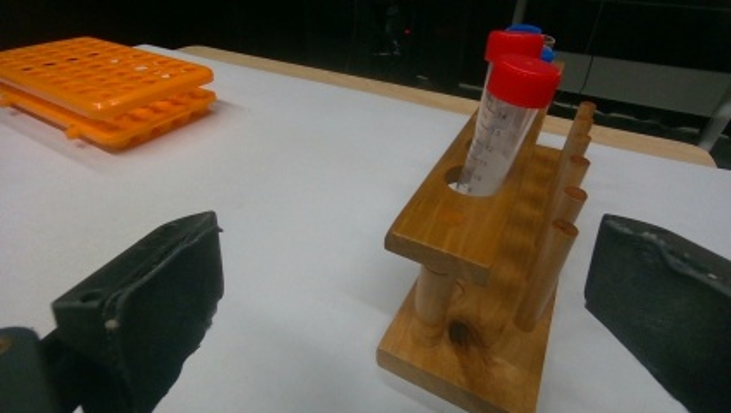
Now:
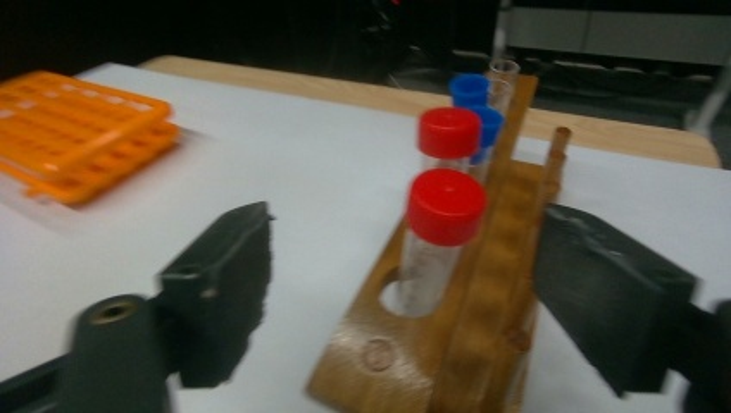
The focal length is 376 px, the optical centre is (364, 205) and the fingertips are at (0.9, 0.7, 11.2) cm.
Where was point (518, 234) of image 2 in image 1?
[541, 198]
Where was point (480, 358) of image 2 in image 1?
[511, 286]
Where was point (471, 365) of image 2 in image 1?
[504, 290]
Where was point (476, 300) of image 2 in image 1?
[506, 242]
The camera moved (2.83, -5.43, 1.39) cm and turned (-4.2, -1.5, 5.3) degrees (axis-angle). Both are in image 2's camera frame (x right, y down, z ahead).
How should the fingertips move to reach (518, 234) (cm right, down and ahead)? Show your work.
Same point in image 1: (541, 198)
Lens distortion: small
Corrected for the turn = (541, 198) rotated by (4.2, 1.5, -5.3) degrees = (551, 153)
Parallax in y = 153 - 234 = -81 px
Pixels from centre = 153 - 205 = -52 px
Depth = (focal length * move down - pixels from centre * move ahead) / parallax = (376 * (-5.43) - (-52) * 1.39) / (-81) = (-2041.68 - (-72.28)) / (-81) = -1969.4 / (-81) = 24.3 cm
Right of the camera = (x - centre x) * depth / focal length = (518 - 364) * 24.3 / 376 = 10.0 cm
Down from the camera = (y - centre y) * depth / focal length = (234 - 205) * 24.3 / 376 = 1.9 cm
Offset = (right, down, depth) - fingertips = (10.0, 1.9, 24.3) - (0.9, 0.7, 11.2) = (9.1, 1.2, 13.1) cm
Between the fingers? no
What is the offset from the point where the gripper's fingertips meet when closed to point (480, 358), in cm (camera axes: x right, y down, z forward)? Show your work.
Same point in image 1: (511, 286)
Lens distortion: small
Corrected for the turn = (511, 286) rotated by (4.2, 1.5, -5.3) degrees = (526, 244)
Parallax in y = 244 - 358 = -114 px
Pixels from centre = 244 - 205 = 39 px
Depth = (focal length * move down - pixels from centre * move ahead) / parallax = (376 * (-5.43) - 39 * 1.39) / (-114) = (-2041.68 - 54.21) / (-114) = -2095.89 / (-114) = 18.4 cm
Right of the camera = (x - centre x) * depth / focal length = (480 - 364) * 18.4 / 376 = 5.7 cm
Down from the camera = (y - centre y) * depth / focal length = (358 - 205) * 18.4 / 376 = 7.5 cm
Offset = (right, down, depth) - fingertips = (5.7, 7.5, 18.4) - (0.9, 0.7, 11.2) = (4.8, 6.8, 7.2) cm
Between the fingers? no
